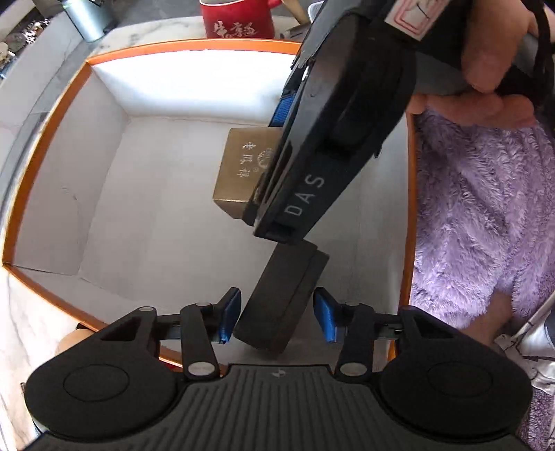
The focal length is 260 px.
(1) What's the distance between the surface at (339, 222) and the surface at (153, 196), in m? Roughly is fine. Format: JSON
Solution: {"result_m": 0.17}
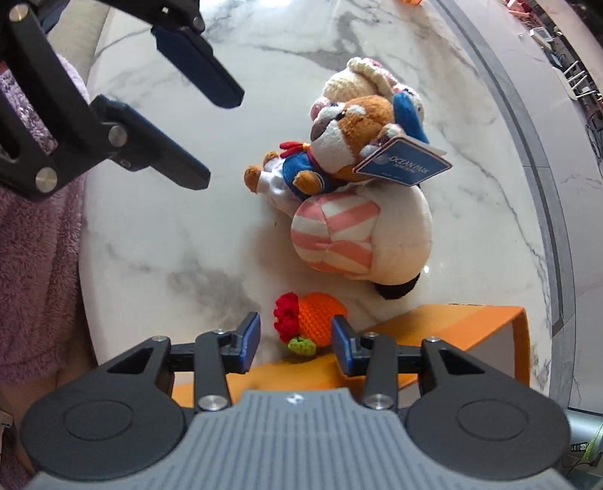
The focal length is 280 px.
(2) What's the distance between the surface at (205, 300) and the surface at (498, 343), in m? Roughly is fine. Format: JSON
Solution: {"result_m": 0.21}
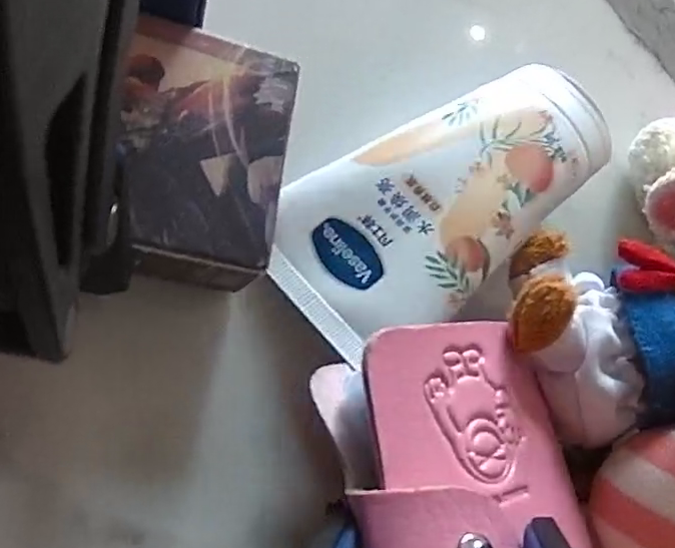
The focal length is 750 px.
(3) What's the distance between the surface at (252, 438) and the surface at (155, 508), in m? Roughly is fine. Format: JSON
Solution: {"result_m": 0.03}
